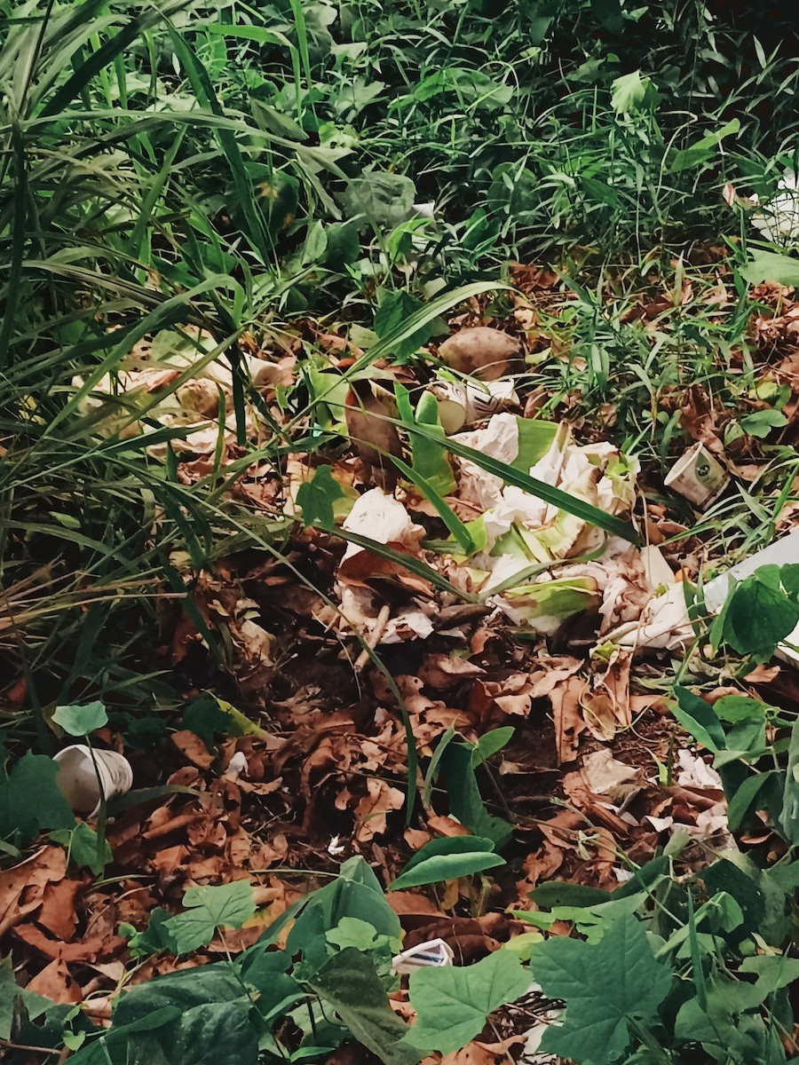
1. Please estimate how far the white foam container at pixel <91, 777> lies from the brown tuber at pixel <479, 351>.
0.83 m.
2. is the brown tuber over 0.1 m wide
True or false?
False.
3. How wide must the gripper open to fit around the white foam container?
0.07 m.
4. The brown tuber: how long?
0.11 m.
